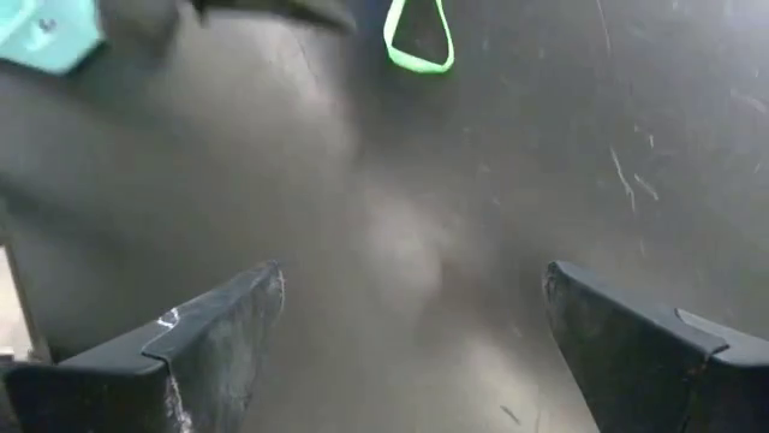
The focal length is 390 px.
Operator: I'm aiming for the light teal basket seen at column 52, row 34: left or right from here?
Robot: Left
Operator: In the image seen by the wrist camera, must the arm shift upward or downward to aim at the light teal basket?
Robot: Up
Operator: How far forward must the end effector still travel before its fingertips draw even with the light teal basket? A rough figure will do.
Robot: 260 millimetres
